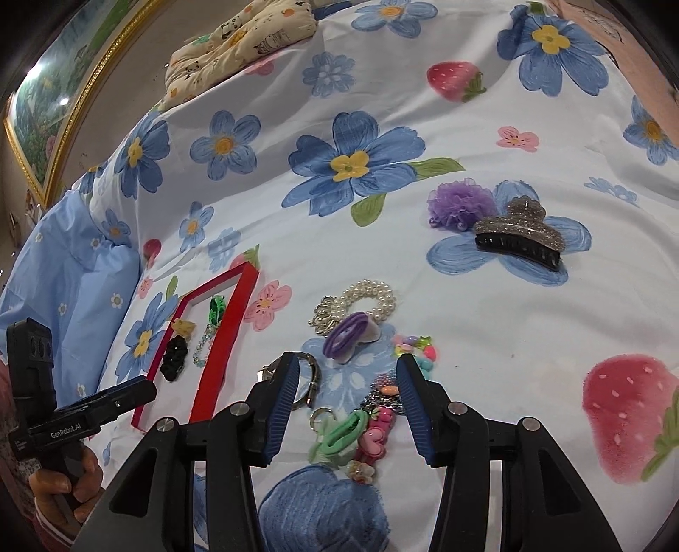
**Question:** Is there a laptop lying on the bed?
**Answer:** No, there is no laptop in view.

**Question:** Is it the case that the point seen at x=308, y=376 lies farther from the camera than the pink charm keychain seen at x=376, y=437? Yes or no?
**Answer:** yes

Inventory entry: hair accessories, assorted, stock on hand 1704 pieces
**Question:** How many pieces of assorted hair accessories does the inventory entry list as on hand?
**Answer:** 1704 pieces

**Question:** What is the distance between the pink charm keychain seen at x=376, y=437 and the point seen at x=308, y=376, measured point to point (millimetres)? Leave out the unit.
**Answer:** 97

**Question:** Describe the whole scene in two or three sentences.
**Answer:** A gripper reaches over a bed covered with a white sheet printed with flowers and strawberries. Small accessories are spread out on it, including a pearl bracelet, a large claw clip, colourful charms and a red-edged tray holding a few more items. A gold-framed picture hangs on the wall at the left, and a hand holds another device below it.

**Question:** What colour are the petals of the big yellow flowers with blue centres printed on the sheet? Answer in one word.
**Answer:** Blue

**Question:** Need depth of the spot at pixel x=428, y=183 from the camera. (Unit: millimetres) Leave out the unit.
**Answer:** 335

